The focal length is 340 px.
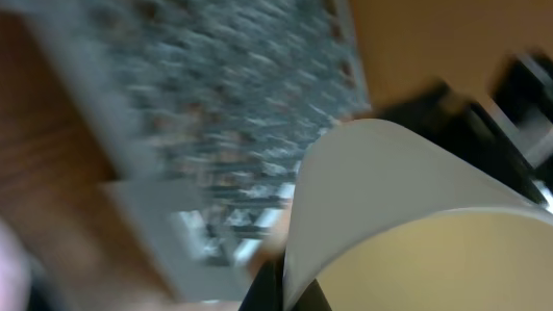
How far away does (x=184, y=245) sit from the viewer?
318 mm

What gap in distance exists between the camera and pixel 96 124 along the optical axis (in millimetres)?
300

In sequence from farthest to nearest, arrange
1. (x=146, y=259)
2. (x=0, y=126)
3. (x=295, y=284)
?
(x=146, y=259)
(x=0, y=126)
(x=295, y=284)

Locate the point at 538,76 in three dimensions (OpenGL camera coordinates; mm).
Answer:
(193, 58, -239)

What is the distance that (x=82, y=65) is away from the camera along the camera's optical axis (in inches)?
10.42

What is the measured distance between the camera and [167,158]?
0.947 feet

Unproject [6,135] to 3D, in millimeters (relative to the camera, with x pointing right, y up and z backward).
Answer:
(-196, 14, -251)

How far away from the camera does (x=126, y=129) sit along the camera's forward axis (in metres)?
0.276

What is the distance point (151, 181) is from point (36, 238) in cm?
9.2

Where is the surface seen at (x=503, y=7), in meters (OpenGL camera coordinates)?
(0.385, 0.250, -0.555)

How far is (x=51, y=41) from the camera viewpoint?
0.272 m

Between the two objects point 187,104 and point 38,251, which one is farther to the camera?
point 187,104

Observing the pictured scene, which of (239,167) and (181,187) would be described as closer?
(181,187)

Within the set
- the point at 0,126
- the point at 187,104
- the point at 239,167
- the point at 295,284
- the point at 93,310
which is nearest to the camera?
the point at 295,284

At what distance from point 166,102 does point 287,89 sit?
24.5 cm

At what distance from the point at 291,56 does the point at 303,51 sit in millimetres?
40

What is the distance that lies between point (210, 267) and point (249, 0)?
37.8 cm

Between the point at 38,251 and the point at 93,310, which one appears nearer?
the point at 38,251

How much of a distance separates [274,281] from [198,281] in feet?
0.941

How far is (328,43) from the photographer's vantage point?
2.187 feet

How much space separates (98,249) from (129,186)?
6.0cm

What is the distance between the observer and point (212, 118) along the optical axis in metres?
0.426

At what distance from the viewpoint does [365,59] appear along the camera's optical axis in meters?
0.695
